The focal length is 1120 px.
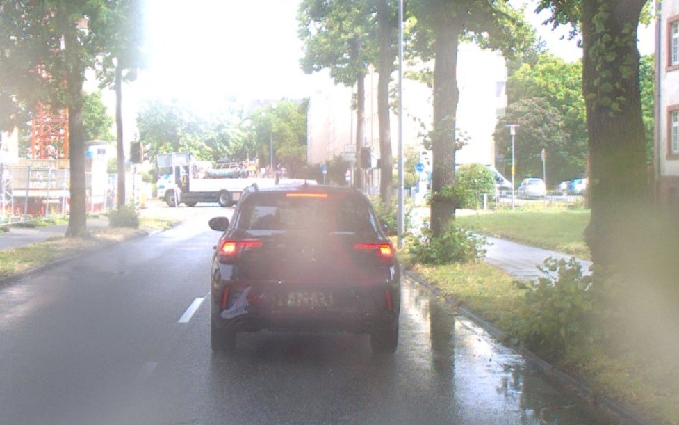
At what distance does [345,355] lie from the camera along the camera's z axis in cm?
998

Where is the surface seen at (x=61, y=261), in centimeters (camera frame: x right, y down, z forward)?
(-585, 97, 2350)

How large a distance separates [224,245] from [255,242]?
10.7 inches

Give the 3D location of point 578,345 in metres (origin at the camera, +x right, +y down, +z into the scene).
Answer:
(2.03, 1.07, 9.61)

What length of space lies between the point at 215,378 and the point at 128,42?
22.9 metres

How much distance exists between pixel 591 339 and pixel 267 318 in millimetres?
2807

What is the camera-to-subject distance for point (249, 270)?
978 cm

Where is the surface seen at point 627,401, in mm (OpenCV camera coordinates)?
(2066, 1287, 8132)

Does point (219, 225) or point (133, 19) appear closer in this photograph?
point (219, 225)

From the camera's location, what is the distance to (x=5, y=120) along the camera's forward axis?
89.4 ft

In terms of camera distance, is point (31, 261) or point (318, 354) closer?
point (318, 354)

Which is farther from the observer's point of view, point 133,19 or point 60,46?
point 133,19

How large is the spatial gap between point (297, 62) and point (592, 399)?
3947 centimetres

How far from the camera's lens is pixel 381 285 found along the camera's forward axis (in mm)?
9932

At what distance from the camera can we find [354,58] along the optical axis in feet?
148

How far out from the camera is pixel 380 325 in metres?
9.85

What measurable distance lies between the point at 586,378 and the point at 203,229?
11.3 ft

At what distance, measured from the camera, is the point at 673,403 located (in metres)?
7.61

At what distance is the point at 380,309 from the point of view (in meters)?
9.86

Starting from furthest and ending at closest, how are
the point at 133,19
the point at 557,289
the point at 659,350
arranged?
the point at 133,19, the point at 557,289, the point at 659,350

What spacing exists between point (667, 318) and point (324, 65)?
36949 mm

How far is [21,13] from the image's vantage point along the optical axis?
29057 millimetres

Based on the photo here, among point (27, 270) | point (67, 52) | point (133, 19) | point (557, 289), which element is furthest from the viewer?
point (133, 19)
